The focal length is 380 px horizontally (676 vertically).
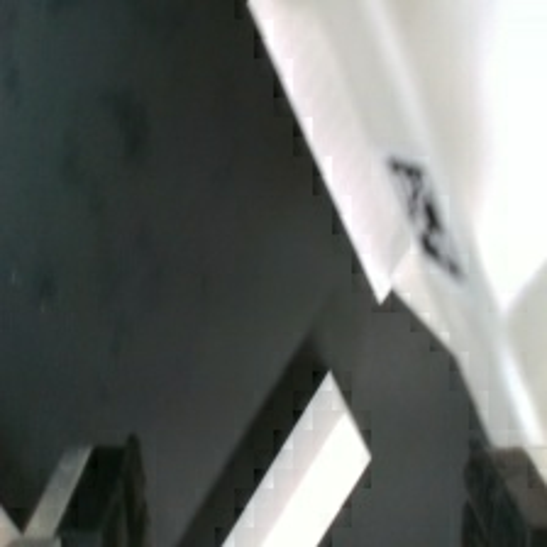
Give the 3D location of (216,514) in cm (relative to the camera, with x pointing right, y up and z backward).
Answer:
(-3.5, -7.8, -21.9)

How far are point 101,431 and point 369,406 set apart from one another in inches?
5.84

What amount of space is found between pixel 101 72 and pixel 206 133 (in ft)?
0.166

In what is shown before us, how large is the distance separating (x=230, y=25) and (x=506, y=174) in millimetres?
159

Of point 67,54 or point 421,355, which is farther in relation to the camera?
point 421,355

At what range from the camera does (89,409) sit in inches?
7.93

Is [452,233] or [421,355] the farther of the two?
[421,355]

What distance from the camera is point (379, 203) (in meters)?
0.210

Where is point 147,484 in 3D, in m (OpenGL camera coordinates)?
(-0.071, -0.066, -0.211)

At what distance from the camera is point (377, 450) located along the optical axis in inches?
9.04

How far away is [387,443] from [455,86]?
11.9 centimetres

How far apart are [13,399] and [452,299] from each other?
0.205m

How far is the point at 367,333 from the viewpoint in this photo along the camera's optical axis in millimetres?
219

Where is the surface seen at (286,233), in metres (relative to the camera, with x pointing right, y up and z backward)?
(0.005, 0.011, -0.205)

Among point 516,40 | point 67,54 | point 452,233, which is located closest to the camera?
point 452,233

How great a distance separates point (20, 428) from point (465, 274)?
210 millimetres

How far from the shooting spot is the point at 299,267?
20.9 centimetres

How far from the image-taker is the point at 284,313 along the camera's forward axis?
0.211 m

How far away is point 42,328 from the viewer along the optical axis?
0.193m

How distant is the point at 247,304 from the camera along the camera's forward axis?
0.679ft

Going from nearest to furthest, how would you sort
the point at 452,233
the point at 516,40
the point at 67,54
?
1. the point at 452,233
2. the point at 67,54
3. the point at 516,40

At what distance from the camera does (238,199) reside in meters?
0.199
